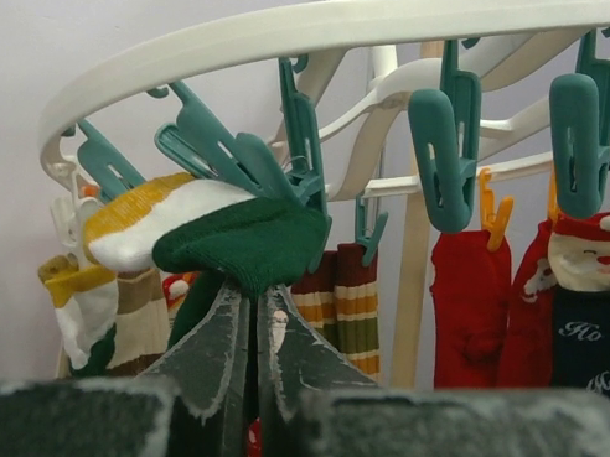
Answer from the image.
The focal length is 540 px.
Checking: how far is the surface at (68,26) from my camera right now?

42.0 centimeters.

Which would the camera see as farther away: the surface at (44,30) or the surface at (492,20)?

That would be the surface at (44,30).

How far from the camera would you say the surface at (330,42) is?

About 16.7 centimeters from the camera.

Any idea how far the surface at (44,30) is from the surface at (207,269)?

Straight line: 35.7 centimeters.

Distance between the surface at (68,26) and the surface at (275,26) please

Around 33.1 centimeters, point to point.

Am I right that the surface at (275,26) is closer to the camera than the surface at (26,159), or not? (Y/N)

Y

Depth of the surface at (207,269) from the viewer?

Roughly 14.5 centimeters.

